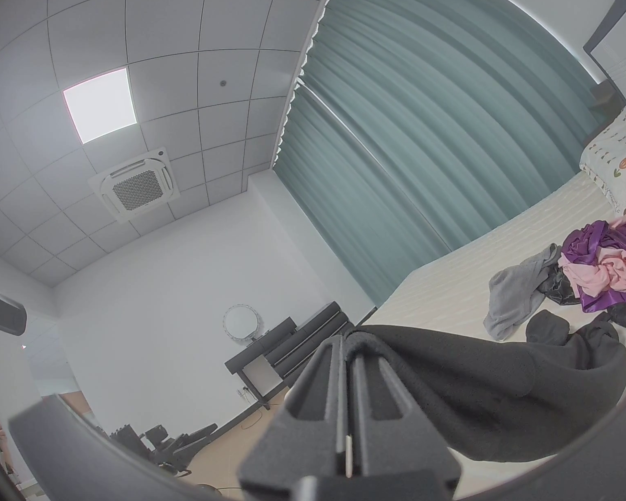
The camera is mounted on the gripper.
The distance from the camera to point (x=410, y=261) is 213 centimetres.
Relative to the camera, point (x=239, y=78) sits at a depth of 172 centimetres.
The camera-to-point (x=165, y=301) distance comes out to 267 centimetres.
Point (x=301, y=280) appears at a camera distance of 323 centimetres.
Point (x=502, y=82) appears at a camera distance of 74 centimetres.
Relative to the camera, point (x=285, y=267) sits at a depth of 325 centimetres.
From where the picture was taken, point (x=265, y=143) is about 289 centimetres away.
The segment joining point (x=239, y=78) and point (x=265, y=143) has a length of 118 centimetres.
